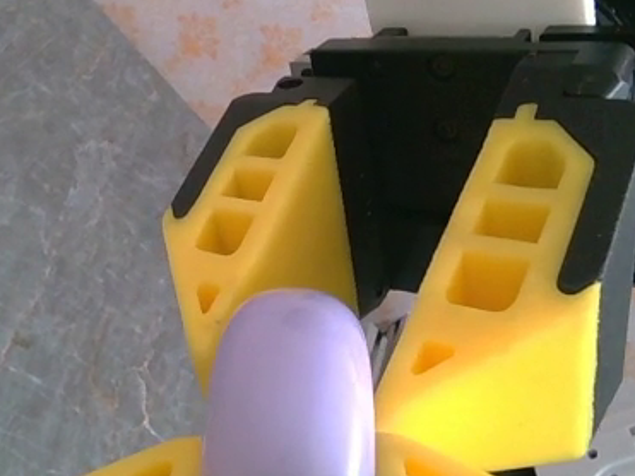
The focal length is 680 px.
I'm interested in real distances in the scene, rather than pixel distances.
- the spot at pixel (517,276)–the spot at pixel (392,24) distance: 3 inches.
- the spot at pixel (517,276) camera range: 4 inches.
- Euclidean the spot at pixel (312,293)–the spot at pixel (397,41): 4 inches.
